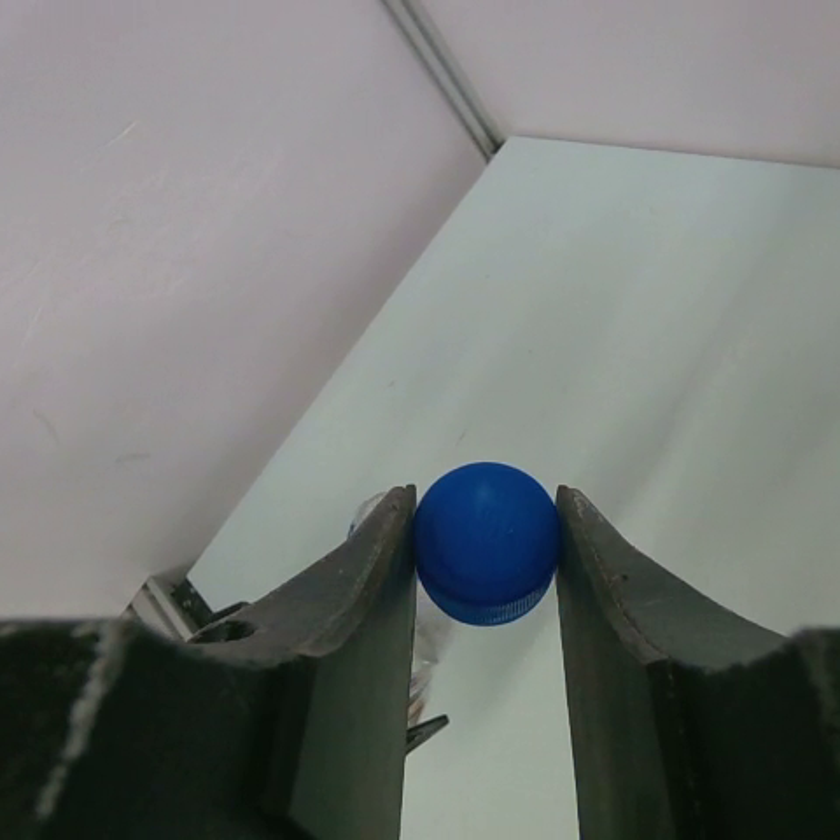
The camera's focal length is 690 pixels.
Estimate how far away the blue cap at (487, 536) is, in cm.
13.5
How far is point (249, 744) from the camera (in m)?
0.054
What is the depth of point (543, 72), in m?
0.781
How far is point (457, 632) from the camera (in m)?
0.598
